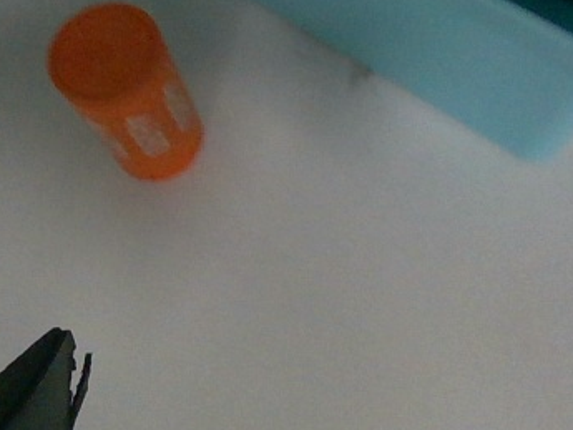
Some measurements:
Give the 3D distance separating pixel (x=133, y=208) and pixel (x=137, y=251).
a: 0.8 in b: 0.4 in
a
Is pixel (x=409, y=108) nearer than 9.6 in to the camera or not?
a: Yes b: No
b
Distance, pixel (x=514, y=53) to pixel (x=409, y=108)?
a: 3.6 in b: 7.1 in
a
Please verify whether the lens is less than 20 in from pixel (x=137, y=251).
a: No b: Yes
b
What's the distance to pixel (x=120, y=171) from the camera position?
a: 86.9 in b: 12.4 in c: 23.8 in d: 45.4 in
b
